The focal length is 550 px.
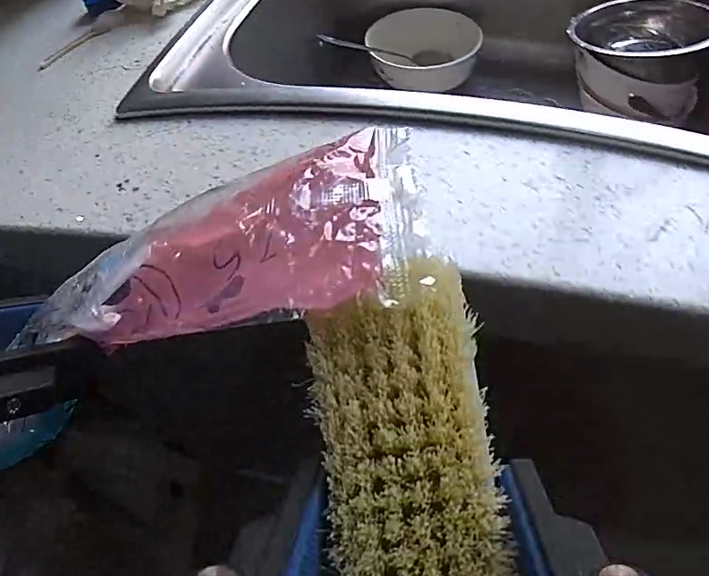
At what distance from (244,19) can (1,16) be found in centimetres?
44.1

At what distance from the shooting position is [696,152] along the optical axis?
0.700 ft

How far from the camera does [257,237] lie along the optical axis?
0.110 metres

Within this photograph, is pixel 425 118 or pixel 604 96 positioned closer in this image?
pixel 425 118

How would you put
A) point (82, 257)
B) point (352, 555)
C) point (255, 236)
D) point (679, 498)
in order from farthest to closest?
point (679, 498)
point (82, 257)
point (255, 236)
point (352, 555)

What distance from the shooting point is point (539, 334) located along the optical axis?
0.219 meters

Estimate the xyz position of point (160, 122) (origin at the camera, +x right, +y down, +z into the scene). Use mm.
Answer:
(-112, -95, 292)

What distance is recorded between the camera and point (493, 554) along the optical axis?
0.088 meters

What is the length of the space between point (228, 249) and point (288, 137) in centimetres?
16.3

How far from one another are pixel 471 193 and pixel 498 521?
156 mm

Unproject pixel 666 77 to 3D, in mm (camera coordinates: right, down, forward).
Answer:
(253, -183, 380)

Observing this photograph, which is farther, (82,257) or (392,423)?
(82,257)

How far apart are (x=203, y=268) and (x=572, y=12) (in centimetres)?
57.4

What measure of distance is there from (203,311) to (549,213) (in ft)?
0.492

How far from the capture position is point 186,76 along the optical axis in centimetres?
32.1

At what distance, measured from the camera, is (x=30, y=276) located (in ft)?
0.986

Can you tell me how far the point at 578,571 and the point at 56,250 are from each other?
288mm

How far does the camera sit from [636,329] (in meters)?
0.198

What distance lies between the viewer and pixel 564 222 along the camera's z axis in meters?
0.206

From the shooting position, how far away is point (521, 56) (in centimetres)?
57.7

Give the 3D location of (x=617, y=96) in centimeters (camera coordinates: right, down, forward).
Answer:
(22.6, -17.5, 42.4)

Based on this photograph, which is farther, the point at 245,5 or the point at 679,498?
the point at 679,498

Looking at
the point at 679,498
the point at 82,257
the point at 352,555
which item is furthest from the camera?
the point at 679,498
